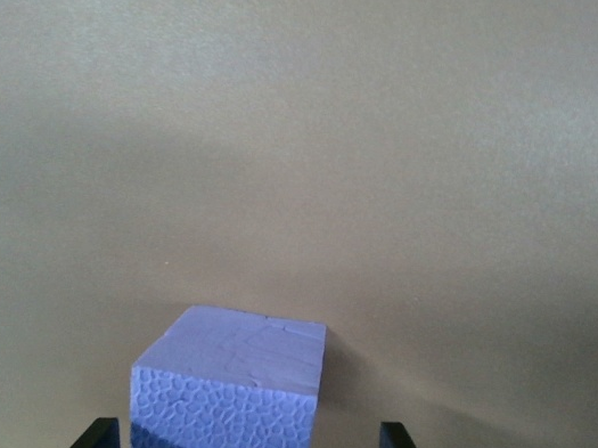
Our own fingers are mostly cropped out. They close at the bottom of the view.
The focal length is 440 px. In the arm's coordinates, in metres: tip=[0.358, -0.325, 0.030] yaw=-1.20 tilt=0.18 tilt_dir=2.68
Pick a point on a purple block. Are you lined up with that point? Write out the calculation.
Purple block: pixel (227, 436)
Going straight down, the gripper lands at: (250, 443)
Offset right in the image ≈ -0.002 m
Offset up in the image ≈ 0.018 m
Image right, in the arm's axes = (cos(yaw), sin(yaw)) = (cos(-1.20), sin(-1.20)) = (0.362, -0.932)
Image up, in the arm's axes = (-sin(yaw), cos(yaw)) = (0.932, 0.362)
Move = offset right · image right + offset up · image up = -0.002 · (0.362, -0.932) + 0.018 · (0.932, 0.362) = (0.016, 0.008) m
New position = tip + move = (0.358, -0.325) + (0.016, 0.008) = (0.374, -0.317) m
Distance to move = √(0.016² + 0.008²) = 0.018 m
Lined up (within 0.02 m)? 0.018 < 0.02, so yes
